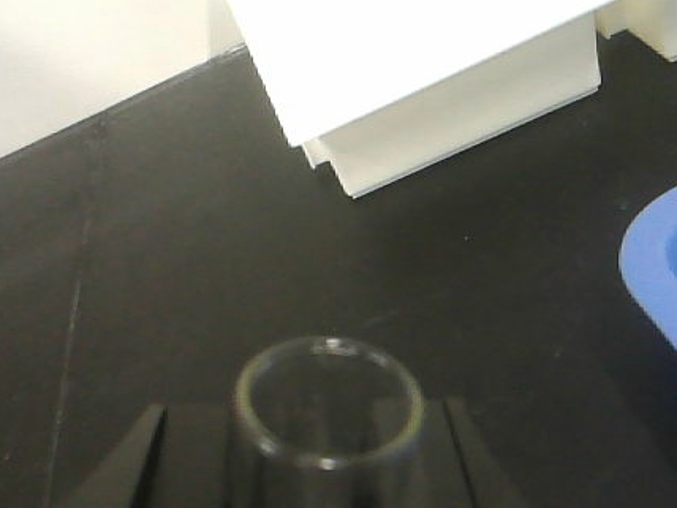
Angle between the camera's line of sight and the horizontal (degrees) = 36 deg
